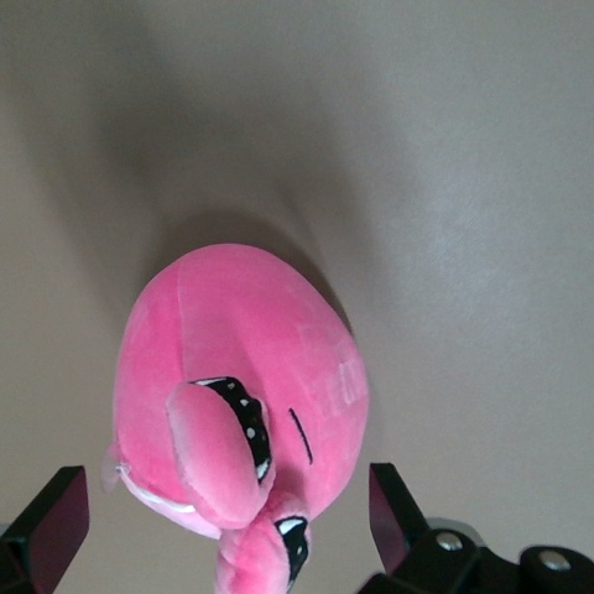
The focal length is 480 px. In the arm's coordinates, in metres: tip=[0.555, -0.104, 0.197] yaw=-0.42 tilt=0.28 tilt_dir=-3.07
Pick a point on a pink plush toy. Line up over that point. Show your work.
Pink plush toy: pixel (241, 384)
Going straight down, the gripper lands at: (247, 437)
Offset right in the image ≈ -0.012 m
Offset up in the image ≈ 0.007 m
Image right, in the arm's axes = (cos(yaw), sin(yaw)) = (cos(-0.42), sin(-0.42)) = (0.913, -0.408)
Image up, in the arm's axes = (-sin(yaw), cos(yaw)) = (0.408, 0.913)
Move = offset right · image right + offset up · image up = -0.012 · (0.913, -0.408) + 0.007 · (0.408, 0.913) = (-0.008, 0.011) m
Target = tip + move = (0.555, -0.104) + (-0.008, 0.011) = (0.547, -0.093) m
Length of the move = √((-0.008)² + 0.011²) = 0.014 m
Lined up before the move (within 0.02 m)? 0.014 < 0.02, so yes
